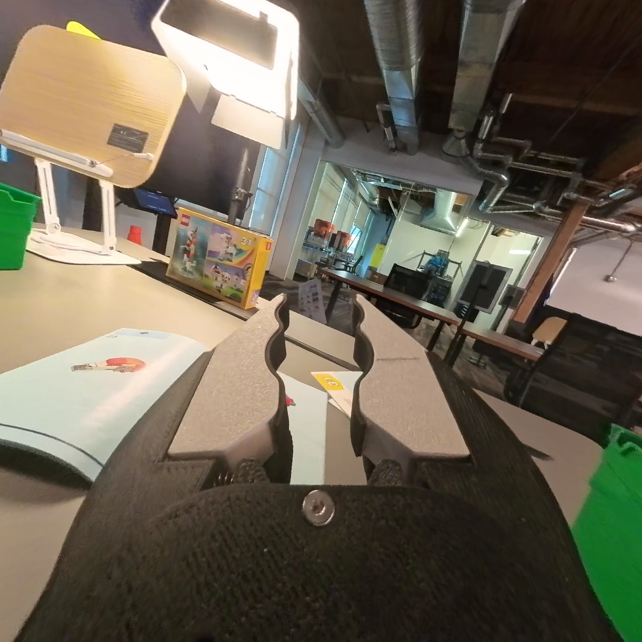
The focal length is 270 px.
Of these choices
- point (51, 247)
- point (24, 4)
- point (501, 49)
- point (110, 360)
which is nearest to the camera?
point (110, 360)

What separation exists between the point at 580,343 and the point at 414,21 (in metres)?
2.721

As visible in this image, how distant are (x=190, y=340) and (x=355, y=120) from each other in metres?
5.756

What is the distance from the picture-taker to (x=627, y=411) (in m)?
1.446

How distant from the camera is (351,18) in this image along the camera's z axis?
2.816m

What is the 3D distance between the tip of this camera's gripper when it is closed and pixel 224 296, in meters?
0.421

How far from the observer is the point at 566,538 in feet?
0.162

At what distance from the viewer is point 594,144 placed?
3.526 m

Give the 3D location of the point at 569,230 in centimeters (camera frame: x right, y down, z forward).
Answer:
(360.6, -130.7, 390.7)

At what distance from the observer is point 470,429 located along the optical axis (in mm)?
68

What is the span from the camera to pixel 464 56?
2373 millimetres

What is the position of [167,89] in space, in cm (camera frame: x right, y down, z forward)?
(-26.5, -40.0, 46.4)

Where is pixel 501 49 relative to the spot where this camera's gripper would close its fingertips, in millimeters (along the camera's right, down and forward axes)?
(1486, -2223, 2070)

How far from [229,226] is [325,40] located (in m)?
4.094

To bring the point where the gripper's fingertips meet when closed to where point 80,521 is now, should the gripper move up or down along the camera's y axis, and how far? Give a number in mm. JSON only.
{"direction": "down", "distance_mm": 53}

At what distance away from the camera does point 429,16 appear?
2.624 m

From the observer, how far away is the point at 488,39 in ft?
7.085

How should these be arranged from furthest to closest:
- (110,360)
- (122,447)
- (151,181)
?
(151,181)
(110,360)
(122,447)

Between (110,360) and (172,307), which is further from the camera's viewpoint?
(172,307)

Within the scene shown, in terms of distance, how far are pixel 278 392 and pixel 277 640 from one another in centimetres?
4.8

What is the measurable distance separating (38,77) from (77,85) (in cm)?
8.2

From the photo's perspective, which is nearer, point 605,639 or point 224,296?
point 605,639

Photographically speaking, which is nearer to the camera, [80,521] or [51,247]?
[80,521]

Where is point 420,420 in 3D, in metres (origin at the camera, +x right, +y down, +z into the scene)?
(0.026, 0.026, 0.071)

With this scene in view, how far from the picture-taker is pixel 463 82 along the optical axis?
105.49 inches

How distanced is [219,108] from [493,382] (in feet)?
12.619

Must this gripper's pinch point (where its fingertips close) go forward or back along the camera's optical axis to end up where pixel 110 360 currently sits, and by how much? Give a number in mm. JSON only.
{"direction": "forward", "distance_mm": 80}
